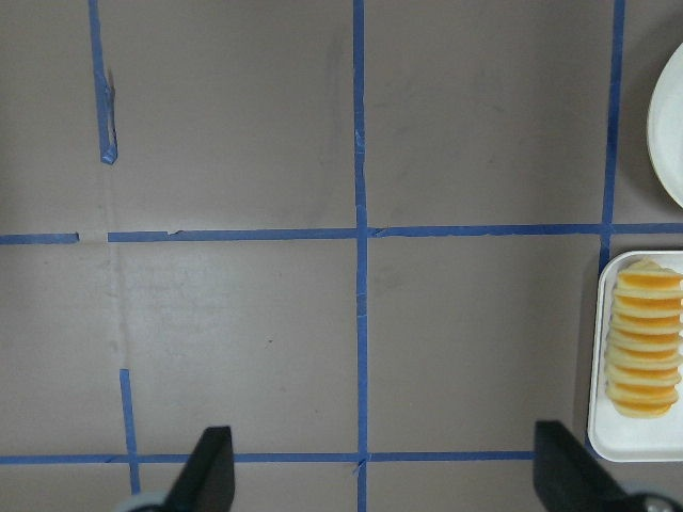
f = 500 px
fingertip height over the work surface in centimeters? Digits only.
33

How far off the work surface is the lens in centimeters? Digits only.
48

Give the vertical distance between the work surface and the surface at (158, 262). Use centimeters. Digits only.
0

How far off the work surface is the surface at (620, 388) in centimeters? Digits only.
3

